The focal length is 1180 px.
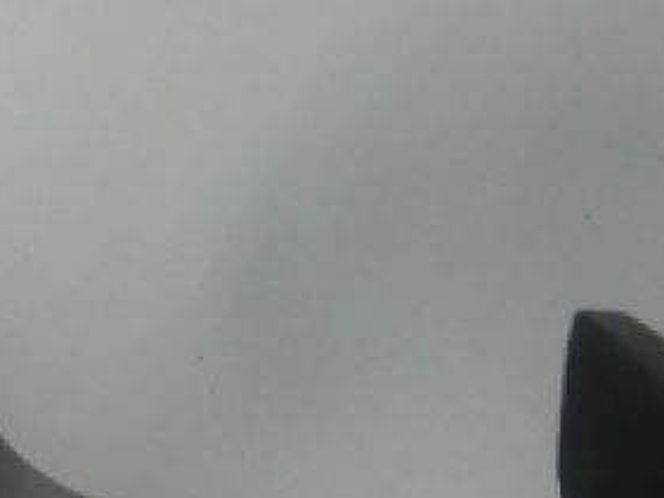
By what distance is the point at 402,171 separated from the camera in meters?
0.260

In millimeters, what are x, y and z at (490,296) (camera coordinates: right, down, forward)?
(34, 10, 267)

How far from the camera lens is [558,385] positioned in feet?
0.373

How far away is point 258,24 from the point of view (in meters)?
0.249

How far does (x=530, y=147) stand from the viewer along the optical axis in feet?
0.860

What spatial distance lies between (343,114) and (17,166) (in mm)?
72

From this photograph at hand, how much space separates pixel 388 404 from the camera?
0.269 m

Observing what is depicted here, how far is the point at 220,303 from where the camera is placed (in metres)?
0.261

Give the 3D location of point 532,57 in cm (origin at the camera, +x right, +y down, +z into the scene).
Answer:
(4.3, -4.1, 25.8)

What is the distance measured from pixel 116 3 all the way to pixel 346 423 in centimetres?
10.5

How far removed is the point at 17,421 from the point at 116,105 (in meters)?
0.073

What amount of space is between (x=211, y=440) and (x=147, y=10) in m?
0.095

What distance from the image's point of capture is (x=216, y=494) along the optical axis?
0.269 meters

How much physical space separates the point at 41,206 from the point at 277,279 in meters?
0.054

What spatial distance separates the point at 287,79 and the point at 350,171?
2.4 centimetres

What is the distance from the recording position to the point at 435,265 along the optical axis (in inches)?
10.42

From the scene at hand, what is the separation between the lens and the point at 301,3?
249 mm

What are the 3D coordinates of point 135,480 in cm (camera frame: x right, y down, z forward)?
(-4.3, 5.1, 26.6)
